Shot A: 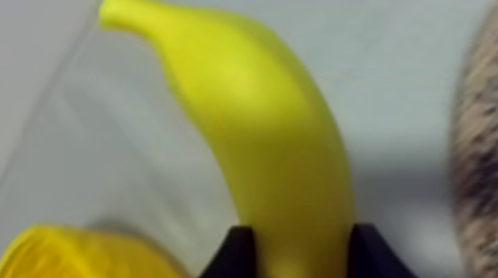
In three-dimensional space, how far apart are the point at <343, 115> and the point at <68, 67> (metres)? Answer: 0.287 metres.
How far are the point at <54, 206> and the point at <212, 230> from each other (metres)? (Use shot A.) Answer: 0.196 metres.
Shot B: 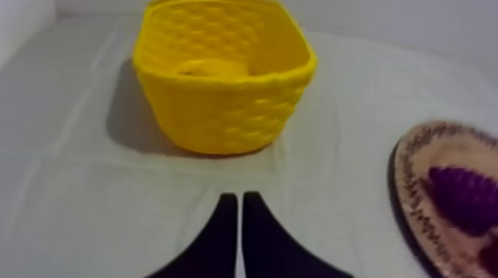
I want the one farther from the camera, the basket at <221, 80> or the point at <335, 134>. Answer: The point at <335, 134>.
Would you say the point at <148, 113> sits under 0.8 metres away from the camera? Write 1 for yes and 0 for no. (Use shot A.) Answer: 1
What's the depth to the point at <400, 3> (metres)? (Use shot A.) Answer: 0.308 metres.
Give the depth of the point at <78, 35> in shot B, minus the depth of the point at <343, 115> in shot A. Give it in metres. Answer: 0.276 metres.
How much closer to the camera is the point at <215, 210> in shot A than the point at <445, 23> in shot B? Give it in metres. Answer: 0.290 metres.
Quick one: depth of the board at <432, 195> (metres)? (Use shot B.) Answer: 0.368 metres.
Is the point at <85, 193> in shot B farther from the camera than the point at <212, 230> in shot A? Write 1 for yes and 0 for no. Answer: 0
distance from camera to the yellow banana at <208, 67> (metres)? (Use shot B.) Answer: 0.511 metres.
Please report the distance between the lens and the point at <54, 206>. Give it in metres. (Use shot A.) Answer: 0.475 metres.
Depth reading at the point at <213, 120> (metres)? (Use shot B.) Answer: 0.333 metres.
